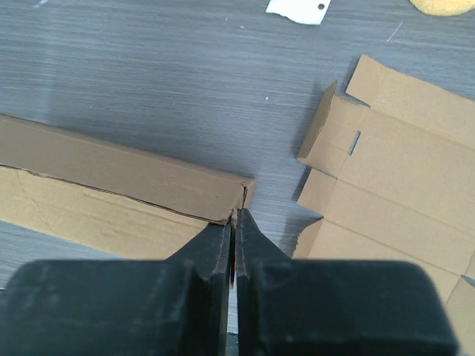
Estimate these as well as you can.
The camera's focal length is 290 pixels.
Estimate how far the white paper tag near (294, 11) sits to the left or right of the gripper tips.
6.7 cm right
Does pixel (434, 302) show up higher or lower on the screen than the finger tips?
lower
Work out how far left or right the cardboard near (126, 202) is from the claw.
5.6 cm left
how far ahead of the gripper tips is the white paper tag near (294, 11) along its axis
28.5 cm
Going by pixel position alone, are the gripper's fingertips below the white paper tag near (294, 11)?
yes
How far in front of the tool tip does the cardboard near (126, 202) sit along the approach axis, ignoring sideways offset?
0.6 cm
